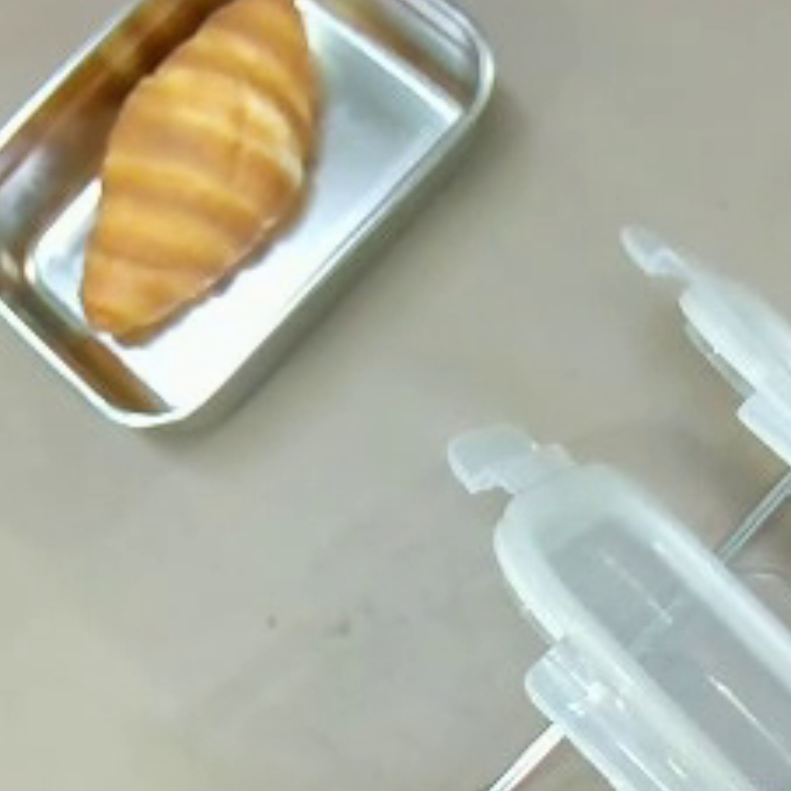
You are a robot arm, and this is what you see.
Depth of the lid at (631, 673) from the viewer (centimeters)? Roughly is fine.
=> 28 cm
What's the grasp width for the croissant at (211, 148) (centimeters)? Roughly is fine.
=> 7 cm
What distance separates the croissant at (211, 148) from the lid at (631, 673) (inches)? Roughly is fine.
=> 10 in
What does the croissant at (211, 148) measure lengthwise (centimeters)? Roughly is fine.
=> 12 cm
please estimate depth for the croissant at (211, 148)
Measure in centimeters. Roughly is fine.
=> 44 cm
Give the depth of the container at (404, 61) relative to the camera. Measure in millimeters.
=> 471 mm
